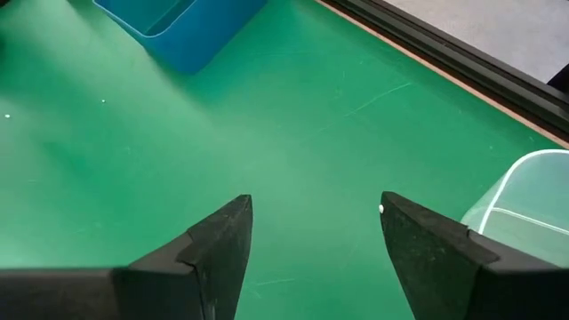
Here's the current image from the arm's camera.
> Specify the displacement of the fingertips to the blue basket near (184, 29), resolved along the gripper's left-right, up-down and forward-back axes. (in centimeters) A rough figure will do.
Left by 11 cm; up by 7 cm; forward by 21 cm
